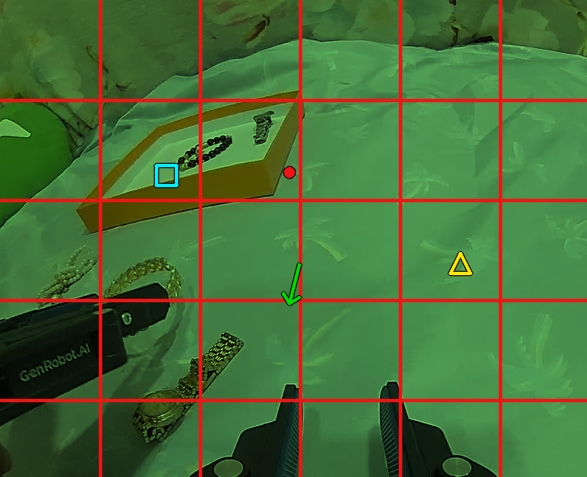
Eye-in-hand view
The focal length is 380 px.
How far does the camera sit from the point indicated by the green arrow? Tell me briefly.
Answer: The camera is 19.8 cm from the point indicated by the green arrow.
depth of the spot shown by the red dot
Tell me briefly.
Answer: It's roughly 32.8 cm from the lens.
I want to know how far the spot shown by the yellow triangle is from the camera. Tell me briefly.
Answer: 18.8 cm from the camera.
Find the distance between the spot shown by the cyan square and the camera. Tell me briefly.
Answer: Approximately 40.6 cm.
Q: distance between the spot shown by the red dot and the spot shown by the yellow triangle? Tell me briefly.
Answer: Around 18.1 cm.
